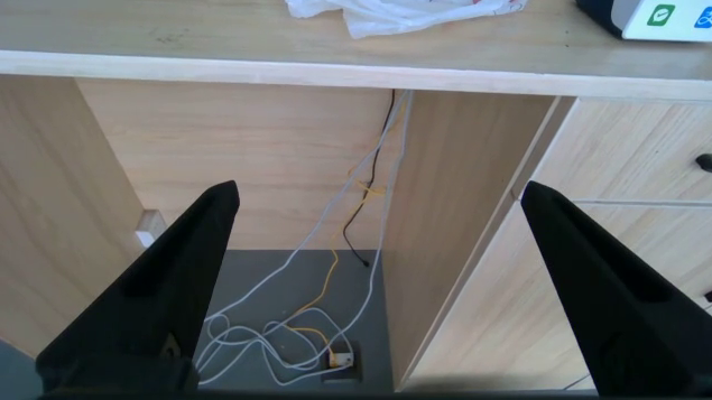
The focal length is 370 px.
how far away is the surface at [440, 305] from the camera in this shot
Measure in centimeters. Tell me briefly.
Along the camera's viewing axis, the surface at [440, 305] is 63.9 centimeters out.
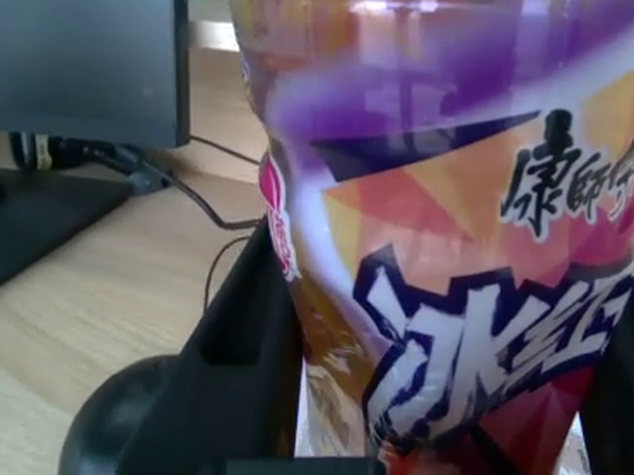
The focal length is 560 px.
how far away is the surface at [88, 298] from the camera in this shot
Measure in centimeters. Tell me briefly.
Along the camera's viewing axis, the surface at [88, 298] is 42.4 centimeters out.
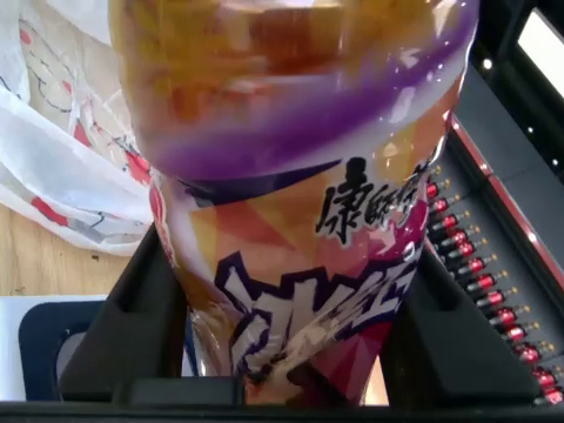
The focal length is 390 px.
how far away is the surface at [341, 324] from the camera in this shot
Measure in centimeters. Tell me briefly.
Along the camera's viewing axis, the surface at [341, 324] is 8.0 centimeters out.
